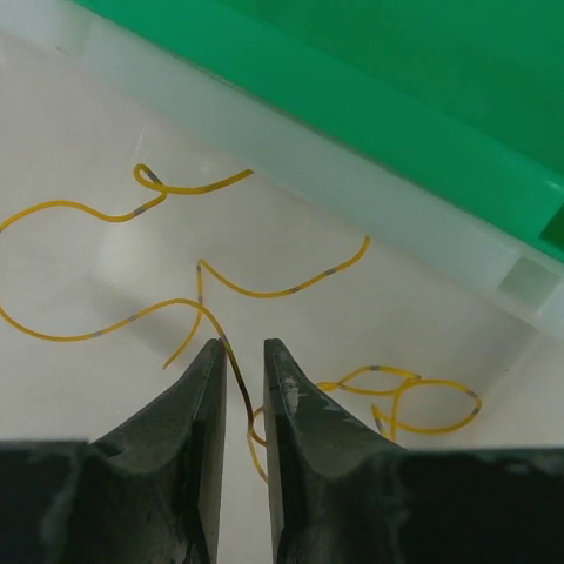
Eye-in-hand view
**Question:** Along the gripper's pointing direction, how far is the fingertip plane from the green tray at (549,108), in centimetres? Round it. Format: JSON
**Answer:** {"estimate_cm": 4}

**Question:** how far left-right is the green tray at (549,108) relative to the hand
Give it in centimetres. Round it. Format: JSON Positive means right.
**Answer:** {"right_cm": 8}

